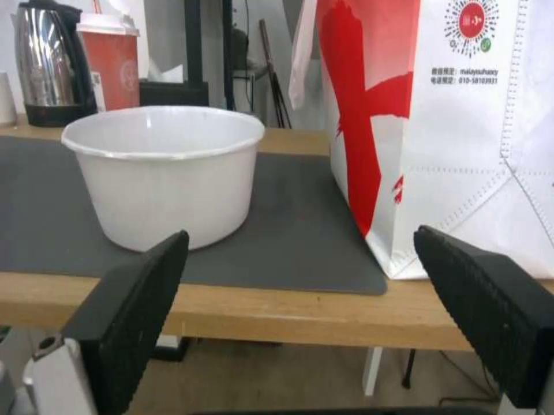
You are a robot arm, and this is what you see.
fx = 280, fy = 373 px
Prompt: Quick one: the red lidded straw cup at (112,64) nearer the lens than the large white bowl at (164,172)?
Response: No.

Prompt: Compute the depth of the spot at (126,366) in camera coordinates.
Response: 3.1 in.

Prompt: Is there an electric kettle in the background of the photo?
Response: Yes, a metal and black kettle stands at the back left.

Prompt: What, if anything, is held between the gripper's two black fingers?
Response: Nothing, the gripper's fingers are open and empty.

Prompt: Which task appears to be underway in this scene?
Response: Possibly tidying up takeout items on a table

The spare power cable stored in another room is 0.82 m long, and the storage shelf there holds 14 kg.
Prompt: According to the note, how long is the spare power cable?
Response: 0.82 m

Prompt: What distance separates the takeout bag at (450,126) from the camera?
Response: 10.2 in.

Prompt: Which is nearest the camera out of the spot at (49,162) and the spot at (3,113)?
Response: The spot at (49,162).

